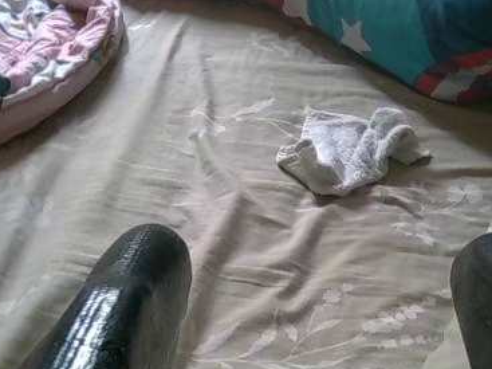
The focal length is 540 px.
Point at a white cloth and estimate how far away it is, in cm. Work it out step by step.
Location: (347, 150)
Opposite edges: (285, 172), (406, 117)
Size in pixels = sqrt((406 - 285)**2 + (172 - 117)**2) = 133 px
Real size ~ 17.1 cm
Depth = focal length * real size / size in pixels = 540 * 17.1 / 133 = 69.4 cm
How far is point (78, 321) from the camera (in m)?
0.07
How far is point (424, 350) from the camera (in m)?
0.48
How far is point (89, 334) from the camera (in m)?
0.07
